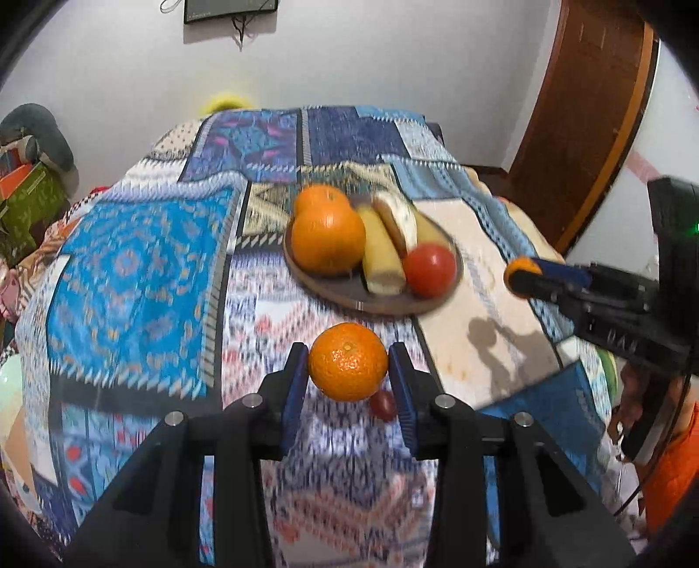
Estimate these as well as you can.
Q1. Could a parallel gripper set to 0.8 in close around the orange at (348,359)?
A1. No

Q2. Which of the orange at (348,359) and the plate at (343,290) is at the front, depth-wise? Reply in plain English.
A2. The orange is in front.

